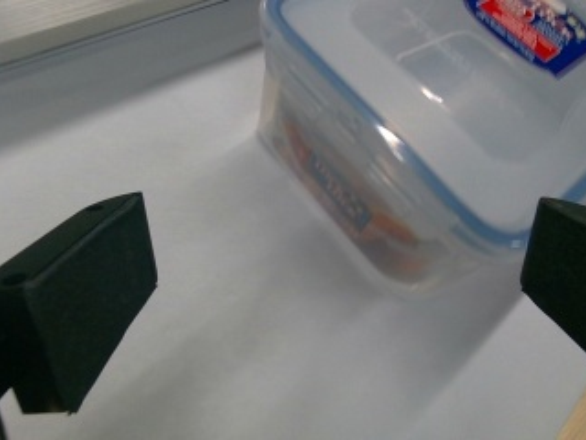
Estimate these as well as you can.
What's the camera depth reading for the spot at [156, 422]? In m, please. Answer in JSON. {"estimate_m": 0.131}
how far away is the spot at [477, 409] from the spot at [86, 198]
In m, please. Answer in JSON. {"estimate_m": 0.175}
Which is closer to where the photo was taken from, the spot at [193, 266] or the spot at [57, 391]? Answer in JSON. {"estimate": "spot at [57, 391]"}
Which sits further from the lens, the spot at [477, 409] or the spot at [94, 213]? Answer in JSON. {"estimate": "spot at [477, 409]"}
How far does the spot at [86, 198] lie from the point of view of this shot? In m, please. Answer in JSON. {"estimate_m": 0.164}
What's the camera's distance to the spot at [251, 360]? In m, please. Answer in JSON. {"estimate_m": 0.145}
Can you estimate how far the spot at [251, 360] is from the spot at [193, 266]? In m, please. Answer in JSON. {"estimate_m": 0.042}
